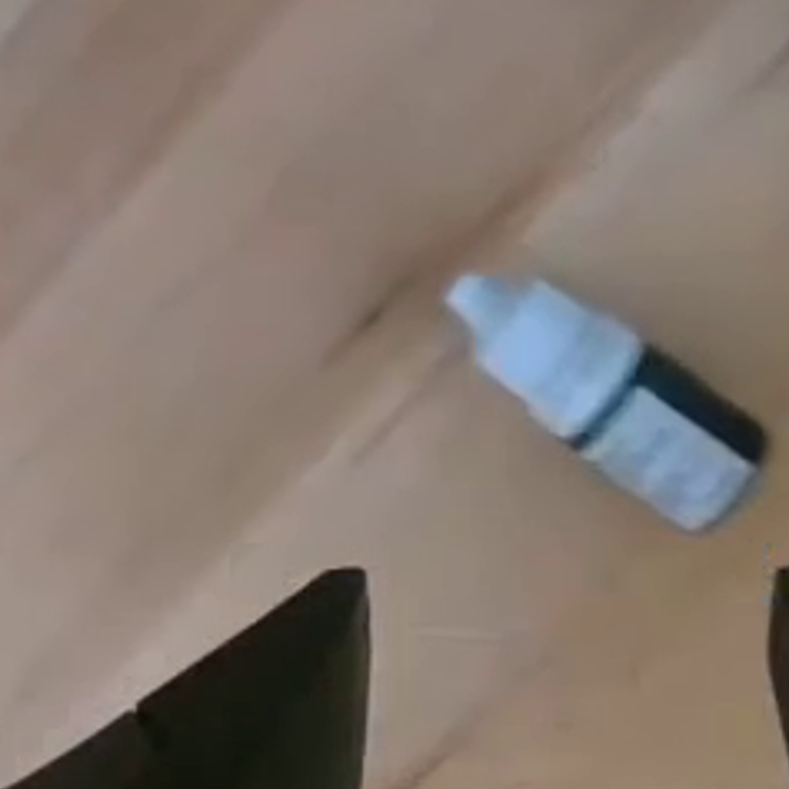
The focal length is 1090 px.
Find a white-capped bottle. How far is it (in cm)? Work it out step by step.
Position in the image: (610, 394)
Opposite edges: (458, 284), (744, 495)
Size in pixels = √((744 - 458)² + (495 - 284)²) = 355 px
True size ≈ 4.8 cm
Depth = focal length × true size / size in pixels = 1090 × 4.8 / 355 = 14.7 cm
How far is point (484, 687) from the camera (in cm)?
16.6
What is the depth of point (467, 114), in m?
0.153
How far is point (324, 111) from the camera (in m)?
0.152
